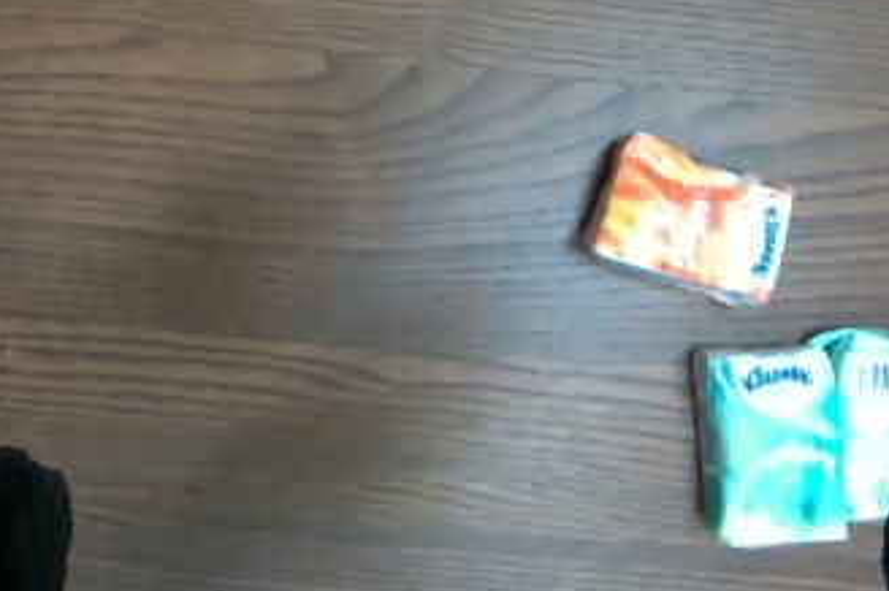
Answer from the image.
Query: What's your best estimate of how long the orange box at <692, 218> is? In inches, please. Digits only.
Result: 3.0
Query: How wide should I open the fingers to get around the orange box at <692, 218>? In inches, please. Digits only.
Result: 2.0
